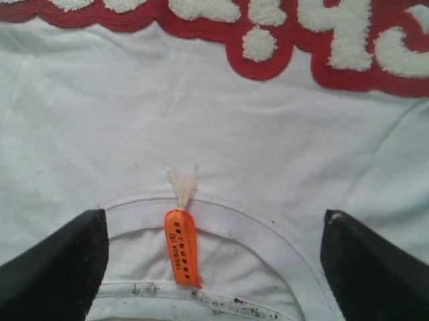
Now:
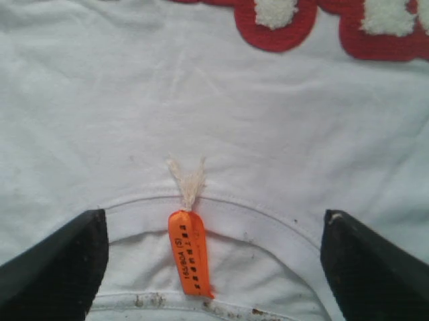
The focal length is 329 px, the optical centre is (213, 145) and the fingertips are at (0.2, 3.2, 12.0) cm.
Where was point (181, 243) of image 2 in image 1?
[174, 238]
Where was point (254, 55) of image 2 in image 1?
[241, 82]
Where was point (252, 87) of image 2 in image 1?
[239, 108]
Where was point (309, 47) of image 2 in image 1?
[286, 77]
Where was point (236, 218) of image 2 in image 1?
[223, 218]
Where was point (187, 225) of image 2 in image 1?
[180, 223]
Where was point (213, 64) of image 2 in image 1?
[207, 88]
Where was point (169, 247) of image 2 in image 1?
[165, 241]
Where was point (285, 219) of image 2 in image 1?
[264, 220]
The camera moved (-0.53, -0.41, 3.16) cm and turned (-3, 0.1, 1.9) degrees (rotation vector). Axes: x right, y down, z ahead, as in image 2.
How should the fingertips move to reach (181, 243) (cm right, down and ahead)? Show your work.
Same point in image 1: (174, 238)
Lens distortion: small
Corrected for the turn = (174, 238) rotated by (3, -0.1, -1.9) degrees = (177, 221)
Shift in y = 221 − 243 = -22 px
Pixels from centre = 221 − 145 = 76 px
Depth = (focal length × move down − pixels from centre × move ahead) / shift = (329 × (-0.41) − 76 × 3.16) / (-22) = (-134.89 − 240.16) / (-22) = -375.05 / (-22) = 17.0 cm
Right of the camera = (x − centre x) × depth / focal length = (181 − 213) × 17.0 / 329 = -1.7 cm
Down from the camera = (y − centre y) × depth / focal length = (243 − 145) × 17.0 / 329 = 5.1 cm
Offset = (right, down, depth) − fingertips = (-1.7, 5.1, 17.0) − (0.2, 3.2, 12.0) = (-1.9, 1.9, 5.0) cm
Would the fingertips close on that exact spot? no
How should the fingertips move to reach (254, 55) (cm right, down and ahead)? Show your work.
Same point in image 1: (241, 82)
Lens distortion: small
Corrected for the turn = (241, 82) rotated by (3, -0.1, -1.9) degrees = (238, 63)
Shift in x = 238 − 254 = -16 px
Pixels from centre = 238 − 213 = 25 px
Depth = (focal length × move right − pixels from centre × move ahead) / shift = (329 × (-0.53) − 25 × 3.16) / (-16) = (-174.37 − 79) / (-16) = -253.37 / (-16) = 15.8 cm
Right of the camera = (x − centre x) × depth / focal length = (254 − 213) × 15.8 / 329 = 2.0 cm
Down from the camera = (y − centre y) × depth / focal length = (55 − 145) × 15.8 / 329 = -4.3 cm
Offset = (right, down, depth) − fingertips = (2.0, -4.3, 15.8) − (0.2, 3.2, 12.0) = (1.8, -7.5, 3.8) cm
Would the fingertips close on that exact spot? no
